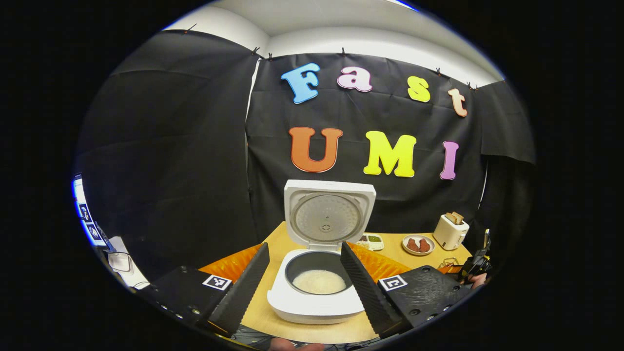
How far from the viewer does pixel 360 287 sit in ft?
0.263

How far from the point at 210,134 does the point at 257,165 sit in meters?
0.388

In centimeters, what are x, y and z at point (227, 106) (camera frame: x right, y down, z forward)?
(-48.5, -47.1, 70.7)

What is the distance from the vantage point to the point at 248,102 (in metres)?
0.867

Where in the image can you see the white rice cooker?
(312, 308)

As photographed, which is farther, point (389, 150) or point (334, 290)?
point (389, 150)

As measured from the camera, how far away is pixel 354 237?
41.2 centimetres

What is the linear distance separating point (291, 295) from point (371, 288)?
0.290m

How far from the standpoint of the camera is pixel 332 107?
2.775ft

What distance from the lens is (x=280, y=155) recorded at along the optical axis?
3.046 ft

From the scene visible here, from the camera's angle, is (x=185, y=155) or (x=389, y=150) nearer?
(x=185, y=155)

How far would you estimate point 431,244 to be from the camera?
1.807 ft

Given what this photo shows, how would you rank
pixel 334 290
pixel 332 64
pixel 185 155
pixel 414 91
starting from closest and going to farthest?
pixel 334 290 → pixel 185 155 → pixel 414 91 → pixel 332 64

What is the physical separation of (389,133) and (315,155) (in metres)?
0.473

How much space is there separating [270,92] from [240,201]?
33.15 inches

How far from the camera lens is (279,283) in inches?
11.18

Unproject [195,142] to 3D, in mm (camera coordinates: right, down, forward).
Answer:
(-564, -199, 579)

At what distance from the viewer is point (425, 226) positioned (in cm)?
81.7
